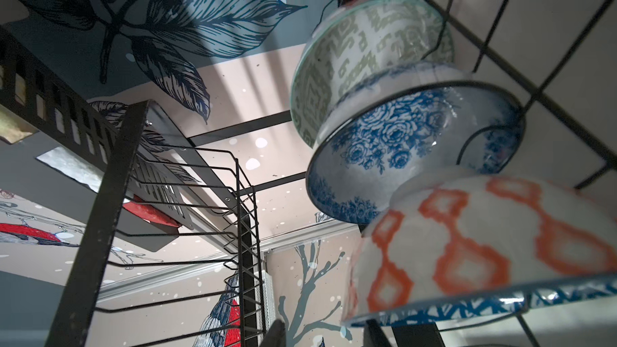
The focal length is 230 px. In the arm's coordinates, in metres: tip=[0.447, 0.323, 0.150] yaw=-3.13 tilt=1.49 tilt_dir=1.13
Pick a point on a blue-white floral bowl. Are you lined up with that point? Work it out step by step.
Blue-white floral bowl: at (407, 124)
Going straight down, the gripper lands at: (321, 330)
Error right in the image ≈ -0.087 m (as if seen from straight overhead; perspective puts the point's pixel right of the landing spot)
Error up in the image ≈ -0.071 m (as if seen from straight overhead; perspective puts the point's pixel above the landing spot)
Image right, in the arm's axes = (cos(yaw), sin(yaw)) = (cos(-3.13), sin(-3.13)) = (-1.000, -0.012)
Image up, in the arm's axes = (-sin(yaw), cos(yaw)) = (0.012, -1.000)
Move = error right × image right + error up × image up = -0.087 × (-1.000, -0.012) + (-0.071) × (0.012, -1.000) = (0.086, 0.072) m
New position = tip + move = (0.447, 0.323) + (0.086, 0.072) = (0.533, 0.395) m
Distance to move = √(0.086² + 0.072²) = 0.112 m
Lined up (within 0.02 m)? 0.112 ≥ 0.02, so no
